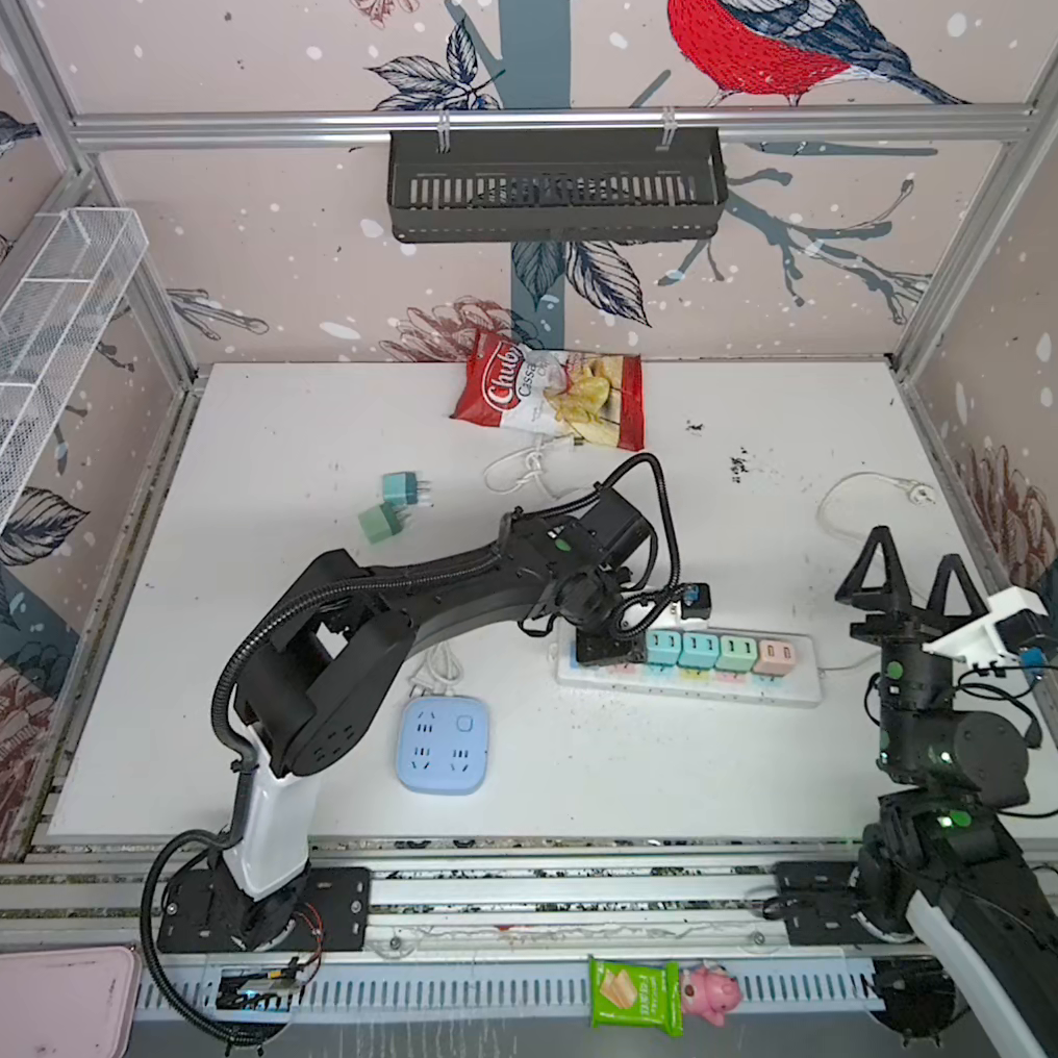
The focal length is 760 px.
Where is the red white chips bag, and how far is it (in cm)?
(600, 400), 115.3 cm
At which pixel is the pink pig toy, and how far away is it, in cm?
(708, 991), 68.2 cm
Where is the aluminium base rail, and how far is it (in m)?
(452, 943), 0.733 m
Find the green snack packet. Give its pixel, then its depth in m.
(620, 996), 0.690 m
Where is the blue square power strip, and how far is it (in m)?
(443, 747), 0.826 m
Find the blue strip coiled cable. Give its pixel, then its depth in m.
(426, 680), 0.888 m
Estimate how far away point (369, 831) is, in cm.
81.1
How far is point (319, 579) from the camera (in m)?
0.526
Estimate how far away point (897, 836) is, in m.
0.620
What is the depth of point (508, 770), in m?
0.839
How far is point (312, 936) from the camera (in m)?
0.730
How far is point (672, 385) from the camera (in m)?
1.209
